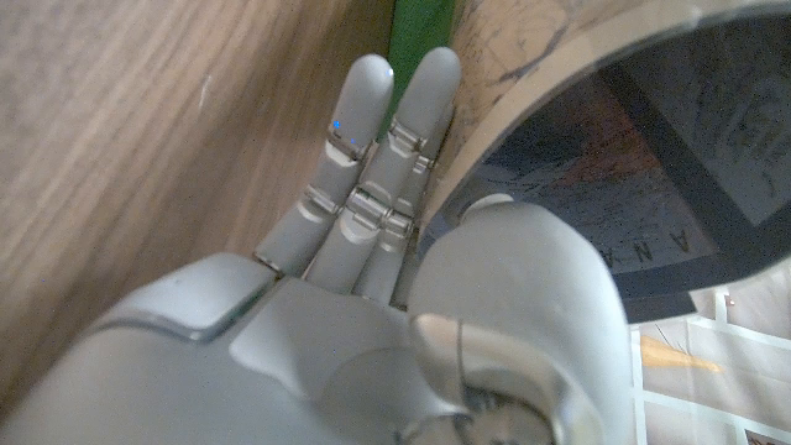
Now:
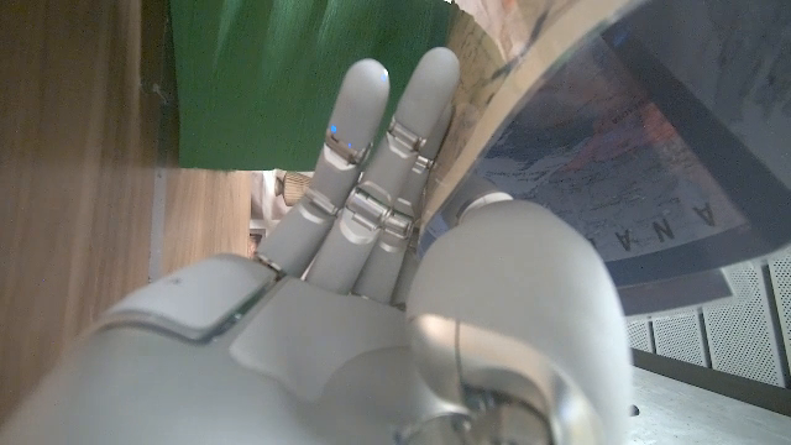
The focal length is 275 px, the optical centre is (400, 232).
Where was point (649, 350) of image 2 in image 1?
out of view
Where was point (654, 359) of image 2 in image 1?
out of view
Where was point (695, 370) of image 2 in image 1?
out of view
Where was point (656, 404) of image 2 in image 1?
out of view
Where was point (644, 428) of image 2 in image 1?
out of view
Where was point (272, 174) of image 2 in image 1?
hidden
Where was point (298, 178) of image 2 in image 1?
hidden
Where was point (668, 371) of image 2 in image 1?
out of view
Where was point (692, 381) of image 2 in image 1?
out of view
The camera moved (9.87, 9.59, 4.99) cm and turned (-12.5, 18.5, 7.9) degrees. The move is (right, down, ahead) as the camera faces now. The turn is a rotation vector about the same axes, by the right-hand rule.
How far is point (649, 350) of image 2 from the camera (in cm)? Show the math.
In image 1: out of view, so can't triangulate
Depth by eye ≈ 124.4 cm
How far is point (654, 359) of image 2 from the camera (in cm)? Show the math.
In image 1: out of view, so can't triangulate
Depth by eye ≈ 121.9 cm
